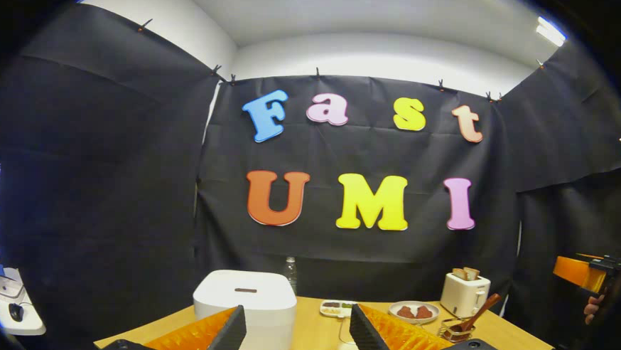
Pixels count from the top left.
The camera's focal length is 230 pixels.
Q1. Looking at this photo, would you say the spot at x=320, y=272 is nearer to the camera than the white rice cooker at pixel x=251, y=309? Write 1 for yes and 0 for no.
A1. 0

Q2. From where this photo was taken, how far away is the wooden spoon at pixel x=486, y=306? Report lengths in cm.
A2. The camera is separated from the wooden spoon at pixel x=486, y=306 by 29.5 centimeters.

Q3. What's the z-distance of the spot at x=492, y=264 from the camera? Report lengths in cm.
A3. The spot at x=492, y=264 lies at roughly 74.3 centimeters from the camera.

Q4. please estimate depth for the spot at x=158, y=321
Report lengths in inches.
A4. The spot at x=158, y=321 lies at roughly 16.5 inches from the camera.

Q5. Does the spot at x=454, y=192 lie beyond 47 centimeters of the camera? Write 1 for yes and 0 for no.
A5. 1

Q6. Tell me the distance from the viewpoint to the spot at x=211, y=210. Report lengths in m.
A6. The z-distance from the camera to the spot at x=211, y=210 is 1.060 meters.

